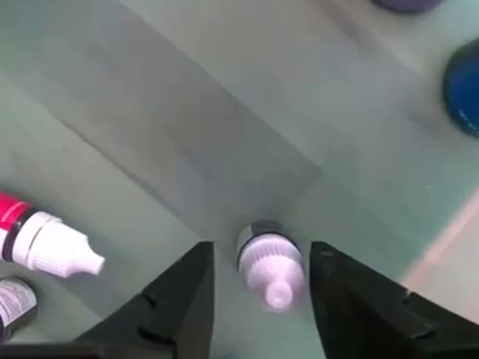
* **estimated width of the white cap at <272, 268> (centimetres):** 1.4
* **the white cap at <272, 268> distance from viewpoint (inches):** 3.8
